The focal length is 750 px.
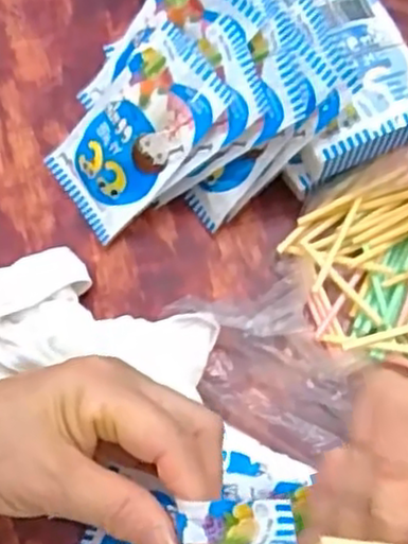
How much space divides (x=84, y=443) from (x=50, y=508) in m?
0.03

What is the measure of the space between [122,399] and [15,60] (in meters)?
0.26

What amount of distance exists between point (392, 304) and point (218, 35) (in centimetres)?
16.5

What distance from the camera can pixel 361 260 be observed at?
15.28 inches

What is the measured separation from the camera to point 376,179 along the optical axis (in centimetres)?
39.4

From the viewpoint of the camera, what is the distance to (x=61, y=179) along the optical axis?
42.2 cm

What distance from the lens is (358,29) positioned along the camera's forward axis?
39.4cm

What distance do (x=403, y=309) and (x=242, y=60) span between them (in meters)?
0.15

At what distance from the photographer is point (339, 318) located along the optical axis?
0.39 meters

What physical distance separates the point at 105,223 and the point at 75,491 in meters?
0.17

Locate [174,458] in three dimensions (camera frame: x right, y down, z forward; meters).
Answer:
(-0.011, 0.069, 0.271)

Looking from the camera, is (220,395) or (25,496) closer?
(25,496)

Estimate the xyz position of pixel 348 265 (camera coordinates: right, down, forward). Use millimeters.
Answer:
(75, -3, 388)

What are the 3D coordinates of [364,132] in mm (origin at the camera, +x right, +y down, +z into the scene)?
(79, -68, 374)

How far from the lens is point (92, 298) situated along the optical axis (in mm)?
399

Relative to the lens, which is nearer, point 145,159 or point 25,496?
point 25,496

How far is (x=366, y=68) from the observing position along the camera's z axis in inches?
15.15

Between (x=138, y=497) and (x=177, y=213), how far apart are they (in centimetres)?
17.9

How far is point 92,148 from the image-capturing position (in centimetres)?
41.1

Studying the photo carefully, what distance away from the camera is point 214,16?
393 mm

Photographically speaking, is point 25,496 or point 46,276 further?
point 46,276
